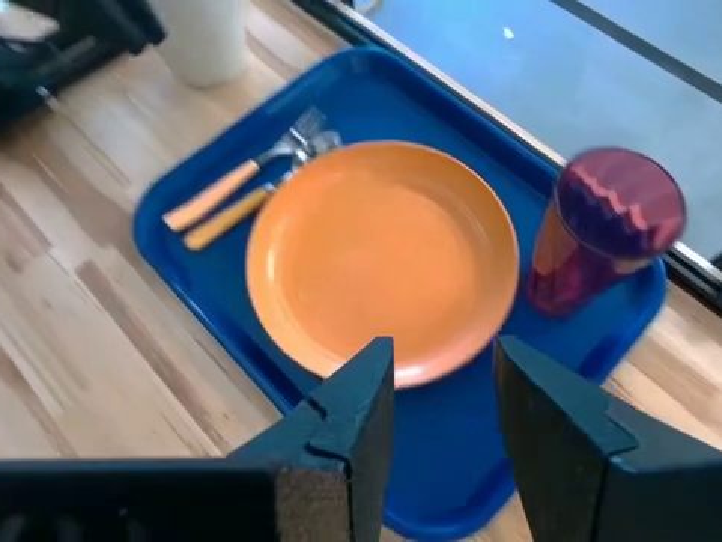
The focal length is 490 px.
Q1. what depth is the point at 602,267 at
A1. The point at 602,267 sits about 12.6 inches away.

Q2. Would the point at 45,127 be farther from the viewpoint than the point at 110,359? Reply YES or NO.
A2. YES.

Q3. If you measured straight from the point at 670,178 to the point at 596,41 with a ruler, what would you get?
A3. The distance is about 71.3 inches.

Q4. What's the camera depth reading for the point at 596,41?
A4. Maybe 70.4 inches.

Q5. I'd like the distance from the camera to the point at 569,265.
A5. 13.5 inches from the camera.

